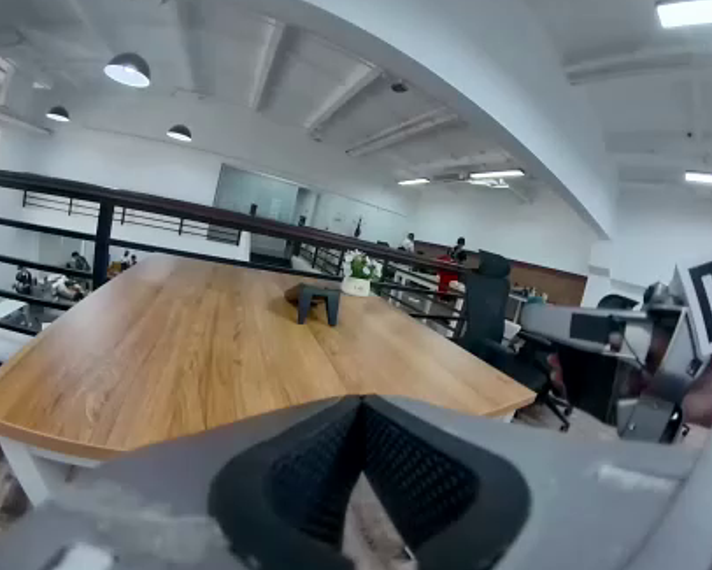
> how much behind pixel [199, 391] is pixel [318, 199]
4.96 m farther.
> Say how much deeper pixel [586, 232] sits than pixel [548, 106].
About 1.76 m.
> Which one is farther, camera-wise: pixel [214, 92] or pixel [223, 171]?
Looks like pixel [223, 171].
> How far from pixel [586, 232] is pixel [223, 171]?
It's about 6.81 m.
> distance camera pixel [128, 337]
The depth is 0.38 m.
> Estimate, in the real 3D scene, the distance from pixel [199, 391] to pixel [318, 199].
Best guess: 5.36 m.
> I need the actual distance from pixel [128, 337] to pixel [548, 106], not the on-screen one.
Somewhere around 3.29 m.
